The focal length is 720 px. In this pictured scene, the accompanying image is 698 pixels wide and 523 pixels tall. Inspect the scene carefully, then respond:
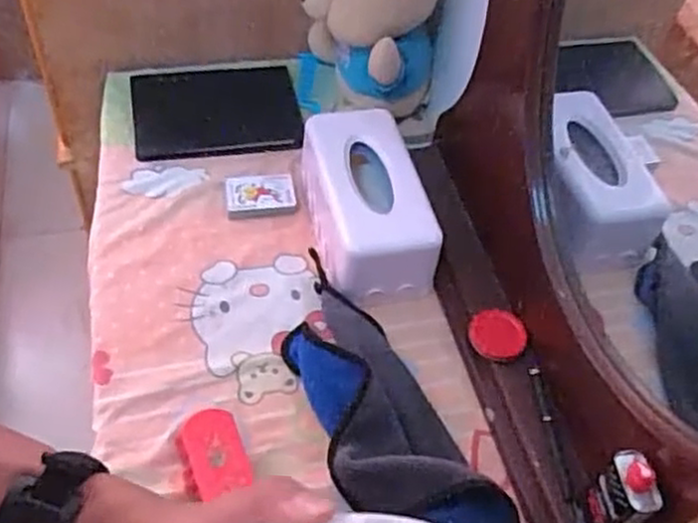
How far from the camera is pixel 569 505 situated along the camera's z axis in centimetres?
69.8

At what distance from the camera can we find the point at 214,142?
1.01m

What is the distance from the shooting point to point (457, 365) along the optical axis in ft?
2.71

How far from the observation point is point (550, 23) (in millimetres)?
853

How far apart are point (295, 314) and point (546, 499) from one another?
341mm

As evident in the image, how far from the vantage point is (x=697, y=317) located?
35.09 inches

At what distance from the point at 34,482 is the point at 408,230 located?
55.8 cm

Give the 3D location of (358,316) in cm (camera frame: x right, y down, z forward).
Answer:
(1.1, 6.3, 82.3)

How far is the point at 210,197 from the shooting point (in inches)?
37.23

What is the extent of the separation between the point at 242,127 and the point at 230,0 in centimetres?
19.6

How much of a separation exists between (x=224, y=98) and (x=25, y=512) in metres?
0.81

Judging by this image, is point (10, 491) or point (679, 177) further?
point (679, 177)

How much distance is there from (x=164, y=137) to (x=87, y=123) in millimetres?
205

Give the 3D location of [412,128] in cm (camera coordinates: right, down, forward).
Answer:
(9.6, -20.2, 109.6)

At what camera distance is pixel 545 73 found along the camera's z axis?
2.929 feet

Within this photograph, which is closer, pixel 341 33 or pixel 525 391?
pixel 525 391

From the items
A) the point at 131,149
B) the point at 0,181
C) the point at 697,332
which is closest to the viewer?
the point at 697,332

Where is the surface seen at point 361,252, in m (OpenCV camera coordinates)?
(0.014, -0.011, 0.819)

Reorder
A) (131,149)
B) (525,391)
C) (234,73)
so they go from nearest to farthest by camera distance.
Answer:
(525,391) < (131,149) < (234,73)

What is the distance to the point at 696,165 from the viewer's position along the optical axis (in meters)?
1.07

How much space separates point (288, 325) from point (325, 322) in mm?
43

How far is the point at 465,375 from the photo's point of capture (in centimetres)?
81.7

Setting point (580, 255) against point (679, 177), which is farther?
point (679, 177)
